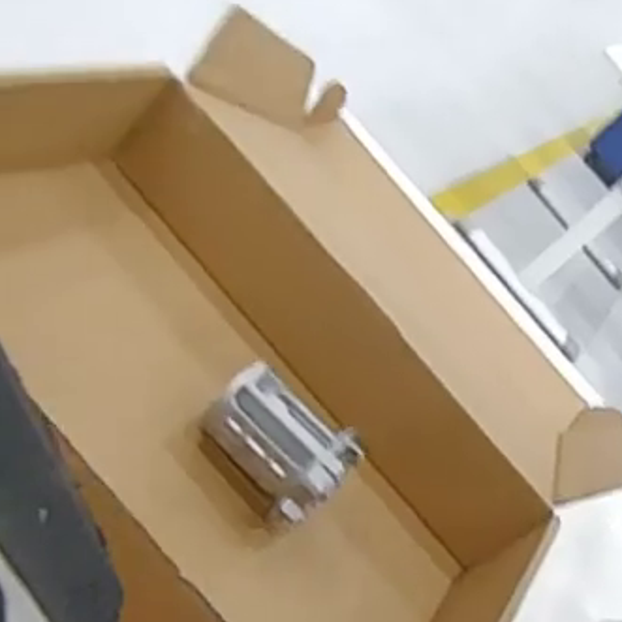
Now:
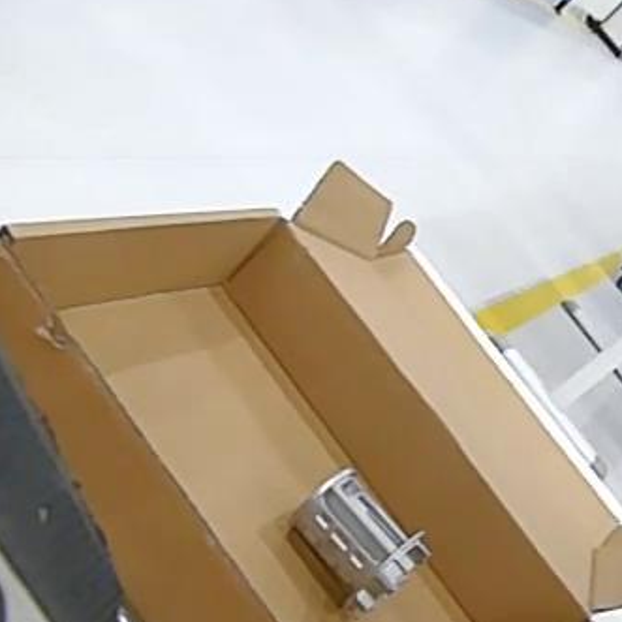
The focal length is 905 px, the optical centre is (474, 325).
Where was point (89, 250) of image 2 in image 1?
out of view
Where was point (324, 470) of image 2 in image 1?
[237, 364]
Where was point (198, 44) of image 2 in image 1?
out of view
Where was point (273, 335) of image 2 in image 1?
[177, 215]
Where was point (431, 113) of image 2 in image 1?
out of view
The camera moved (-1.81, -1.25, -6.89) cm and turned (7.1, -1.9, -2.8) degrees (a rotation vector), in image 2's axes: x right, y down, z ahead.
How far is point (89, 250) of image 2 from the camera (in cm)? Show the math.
In image 1: out of view, so can't triangulate
Estimated depth ≈ 43.2 cm
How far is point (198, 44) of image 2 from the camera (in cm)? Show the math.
In image 1: out of view, so can't triangulate
Estimated depth ≈ 235.6 cm
